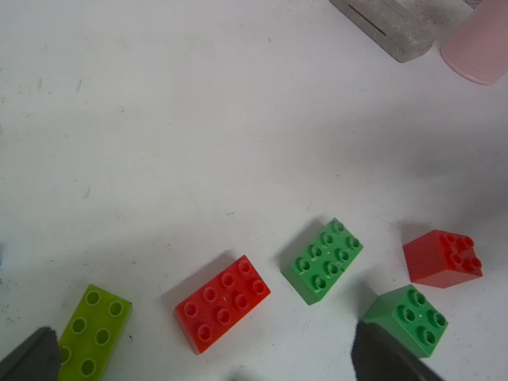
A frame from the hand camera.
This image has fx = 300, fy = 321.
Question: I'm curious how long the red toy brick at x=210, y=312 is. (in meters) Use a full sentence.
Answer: From one end to the other, the red toy brick at x=210, y=312 is roughly 0.063 meters.

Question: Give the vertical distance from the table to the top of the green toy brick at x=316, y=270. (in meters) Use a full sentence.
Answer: The top of the green toy brick at x=316, y=270 is 0.023 meters above the table.

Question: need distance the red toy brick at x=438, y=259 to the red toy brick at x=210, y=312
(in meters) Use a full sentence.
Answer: Between the red toy brick at x=438, y=259 and the red toy brick at x=210, y=312, the distance is 0.192 meters.

